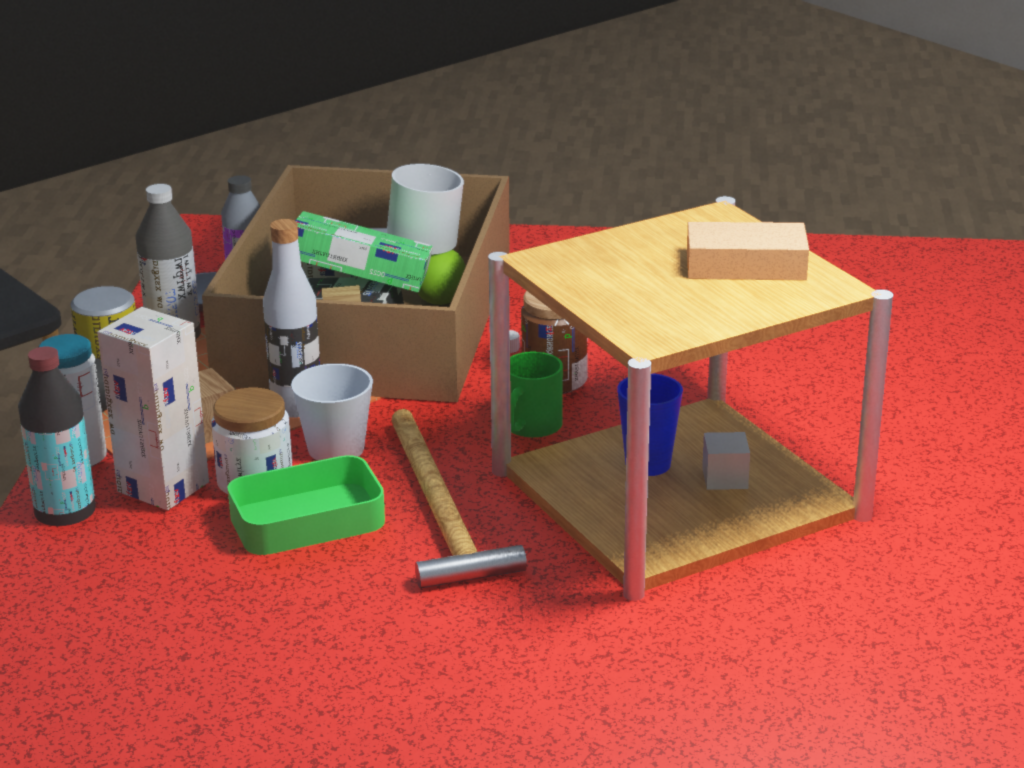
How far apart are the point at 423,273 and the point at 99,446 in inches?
17.84

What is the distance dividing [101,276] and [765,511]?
278.1 centimetres

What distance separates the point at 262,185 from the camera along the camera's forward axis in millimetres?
4986

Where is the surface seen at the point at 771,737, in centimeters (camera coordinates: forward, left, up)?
(175.2, -23.3, -31.7)

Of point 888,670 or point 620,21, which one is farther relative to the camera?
point 620,21

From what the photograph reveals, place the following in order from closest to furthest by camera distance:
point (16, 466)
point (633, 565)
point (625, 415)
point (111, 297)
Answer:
1. point (633, 565)
2. point (625, 415)
3. point (111, 297)
4. point (16, 466)

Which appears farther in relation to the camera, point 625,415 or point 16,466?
point 16,466

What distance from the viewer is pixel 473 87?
560.2 cm

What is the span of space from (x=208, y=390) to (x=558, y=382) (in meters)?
0.395

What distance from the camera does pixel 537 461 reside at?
84.51 inches

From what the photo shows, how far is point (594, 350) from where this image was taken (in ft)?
7.898

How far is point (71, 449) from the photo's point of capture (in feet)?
6.672

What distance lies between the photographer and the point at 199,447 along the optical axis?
2.107 m

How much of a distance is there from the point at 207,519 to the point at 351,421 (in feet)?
0.635

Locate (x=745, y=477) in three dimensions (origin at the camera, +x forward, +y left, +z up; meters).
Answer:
(2.085, -0.250, -0.100)

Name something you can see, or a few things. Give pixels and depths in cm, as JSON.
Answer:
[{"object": "jar", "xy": [249, 434], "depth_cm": 206.9}, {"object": "bottle", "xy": [167, 259], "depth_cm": 236.6}]

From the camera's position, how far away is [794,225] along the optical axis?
2007 mm

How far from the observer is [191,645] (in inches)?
74.07
